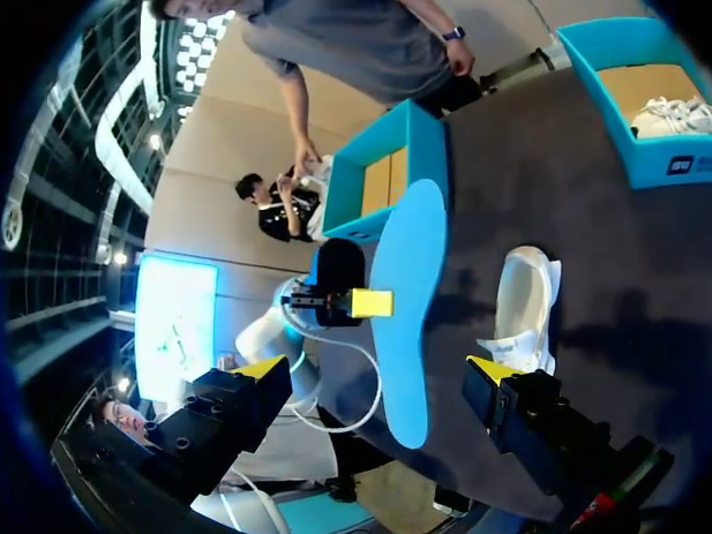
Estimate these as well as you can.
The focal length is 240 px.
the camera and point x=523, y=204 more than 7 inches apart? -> yes
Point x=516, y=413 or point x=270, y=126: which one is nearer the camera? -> point x=516, y=413
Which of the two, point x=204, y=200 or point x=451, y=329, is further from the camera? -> point x=204, y=200
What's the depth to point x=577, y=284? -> approx. 10.6 inches
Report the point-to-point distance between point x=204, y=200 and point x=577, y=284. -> approx. 84.5 inches
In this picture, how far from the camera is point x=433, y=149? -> approx. 20.1 inches
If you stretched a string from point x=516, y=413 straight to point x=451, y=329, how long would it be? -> approx. 17.8 inches
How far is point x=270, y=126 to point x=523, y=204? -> approx. 86.8 inches
